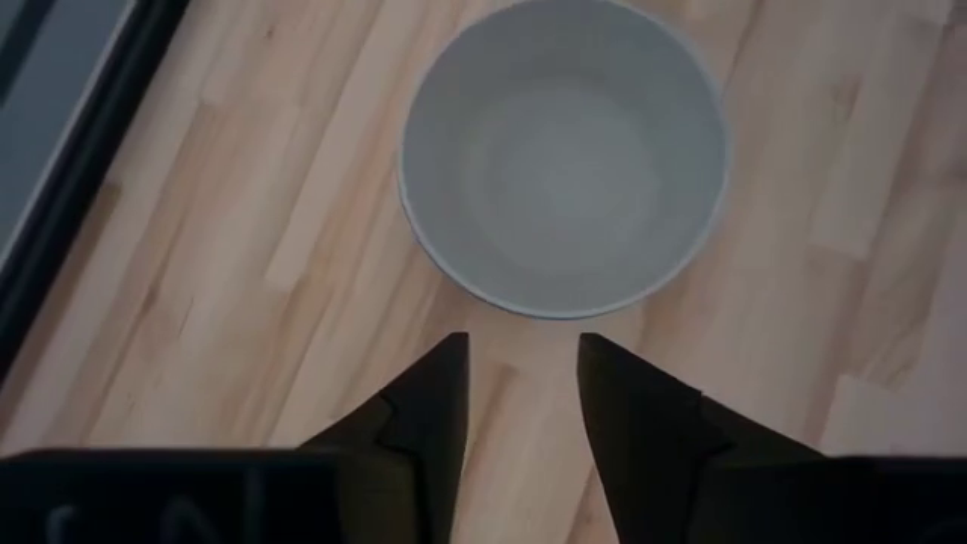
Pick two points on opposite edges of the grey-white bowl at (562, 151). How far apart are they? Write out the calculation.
Actual span ~ 17.2 cm
Edges: (401, 159), (727, 159)
Span in pixels = 727 - 401 = 326 px
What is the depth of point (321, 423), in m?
0.315
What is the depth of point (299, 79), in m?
0.355
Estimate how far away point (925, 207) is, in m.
0.357
